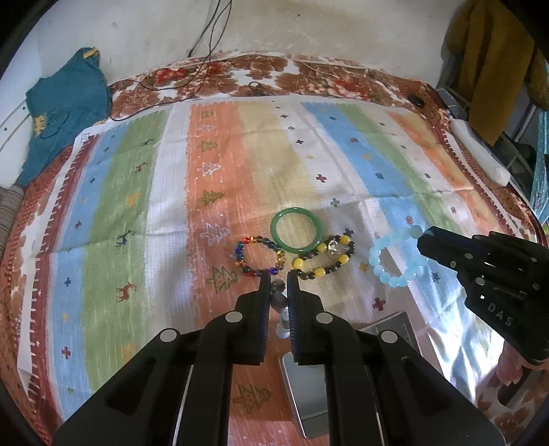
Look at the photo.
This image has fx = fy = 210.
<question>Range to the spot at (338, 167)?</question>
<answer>The spot at (338, 167) appears at a camera distance of 38.8 centimeters.</answer>
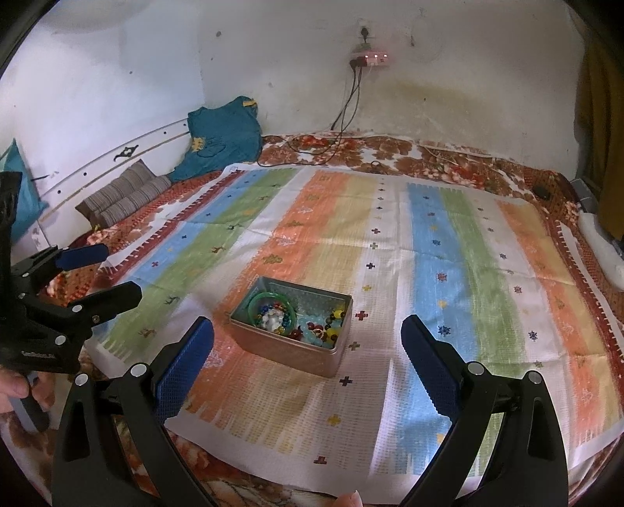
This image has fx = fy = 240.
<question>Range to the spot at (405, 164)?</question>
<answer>The spot at (405, 164) appears at a camera distance of 84.1 centimeters.</answer>
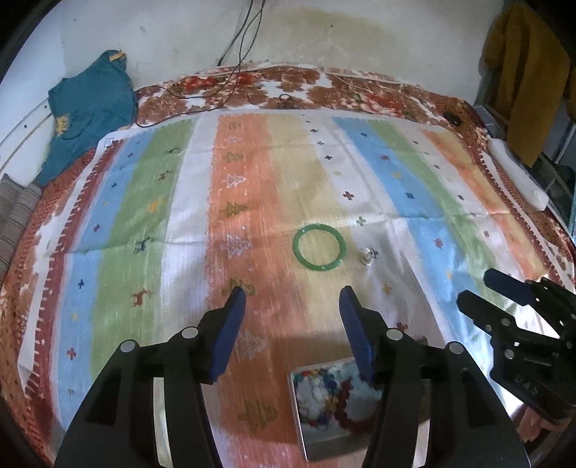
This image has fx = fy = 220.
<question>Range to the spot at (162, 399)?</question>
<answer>The spot at (162, 399) appears at a camera distance of 16.2 centimeters.</answer>
